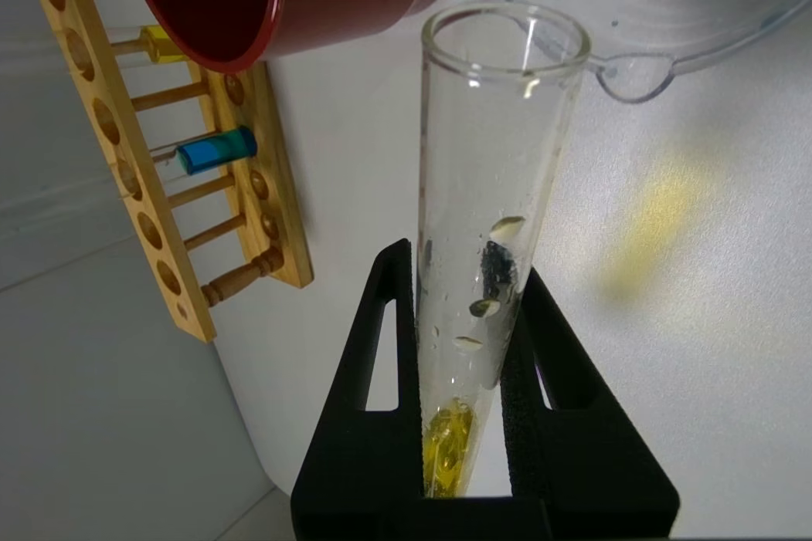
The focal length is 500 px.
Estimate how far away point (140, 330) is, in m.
0.503
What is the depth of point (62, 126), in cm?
40.0
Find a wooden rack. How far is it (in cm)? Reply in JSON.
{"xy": [234, 95], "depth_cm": 29.4}
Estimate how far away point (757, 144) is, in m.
0.148
